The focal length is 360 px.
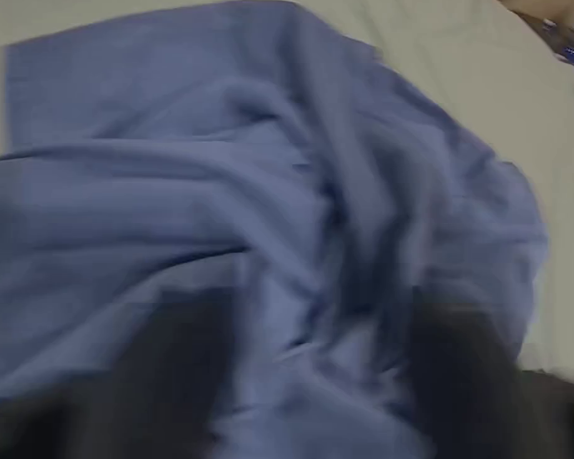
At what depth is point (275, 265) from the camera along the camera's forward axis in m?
0.193

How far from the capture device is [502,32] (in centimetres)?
48.0

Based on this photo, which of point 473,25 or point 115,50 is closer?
point 115,50

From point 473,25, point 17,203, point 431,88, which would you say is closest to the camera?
point 17,203

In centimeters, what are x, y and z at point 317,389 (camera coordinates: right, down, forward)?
(1.4, 8.2, 17.1)

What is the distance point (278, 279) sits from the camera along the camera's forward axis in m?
0.192

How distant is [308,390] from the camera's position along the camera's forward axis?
17.1 cm

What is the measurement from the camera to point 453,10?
43.7 cm

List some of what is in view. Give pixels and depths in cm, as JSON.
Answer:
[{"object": "shirt", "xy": [166, 217], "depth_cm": 18.4}]

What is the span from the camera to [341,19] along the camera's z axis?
325 millimetres

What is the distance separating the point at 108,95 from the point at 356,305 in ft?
0.656

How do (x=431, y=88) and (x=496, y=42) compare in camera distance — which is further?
(x=496, y=42)

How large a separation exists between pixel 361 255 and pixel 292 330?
0.185ft

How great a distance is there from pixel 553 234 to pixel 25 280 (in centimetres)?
42.6

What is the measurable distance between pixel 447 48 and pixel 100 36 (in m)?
0.391

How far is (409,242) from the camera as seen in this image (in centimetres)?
19.5

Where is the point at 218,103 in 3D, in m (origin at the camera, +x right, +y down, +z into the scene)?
(-0.046, -0.081, 0.221)

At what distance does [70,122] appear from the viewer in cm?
18.9
